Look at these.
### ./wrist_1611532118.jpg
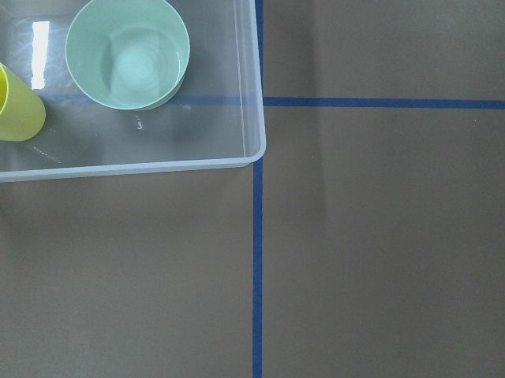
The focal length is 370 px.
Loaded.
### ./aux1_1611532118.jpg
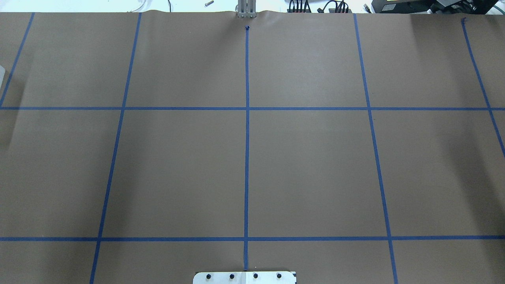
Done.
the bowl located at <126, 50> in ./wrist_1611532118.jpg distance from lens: 15.5 in
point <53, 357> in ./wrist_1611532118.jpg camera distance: 14.9 in
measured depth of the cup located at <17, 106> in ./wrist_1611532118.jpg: 13.2 in
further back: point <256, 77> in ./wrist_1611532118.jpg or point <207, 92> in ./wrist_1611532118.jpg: point <207, 92> in ./wrist_1611532118.jpg
